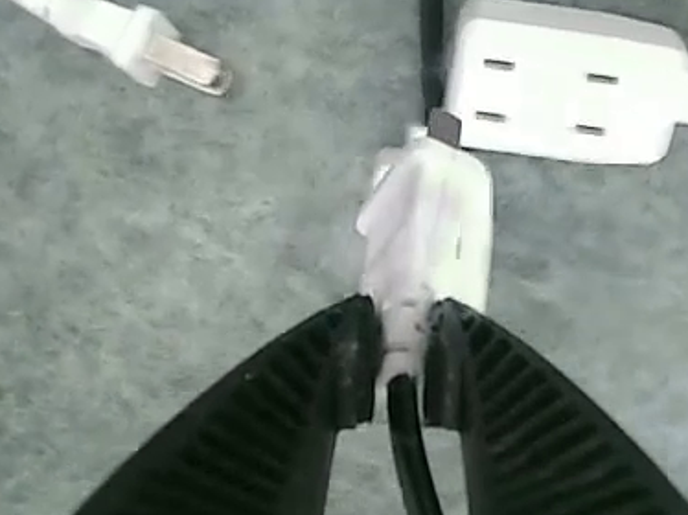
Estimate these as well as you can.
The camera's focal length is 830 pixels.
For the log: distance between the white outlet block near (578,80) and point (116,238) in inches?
roughly 5.0 inches
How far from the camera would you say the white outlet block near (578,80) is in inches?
roughly 6.7 inches
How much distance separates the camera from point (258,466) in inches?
roughly 3.8 inches
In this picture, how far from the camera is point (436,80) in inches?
roughly 7.5 inches
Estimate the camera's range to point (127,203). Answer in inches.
roughly 8.8 inches
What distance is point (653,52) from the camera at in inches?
roughly 6.5 inches
